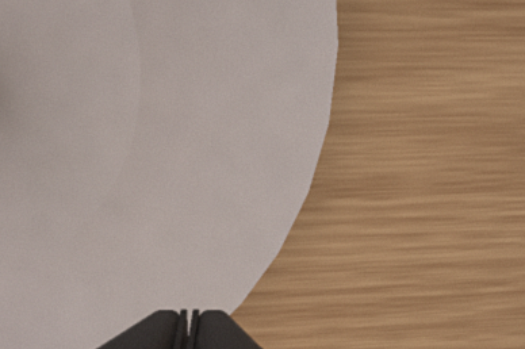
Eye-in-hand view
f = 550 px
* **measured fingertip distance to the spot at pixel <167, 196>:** 7.5 cm
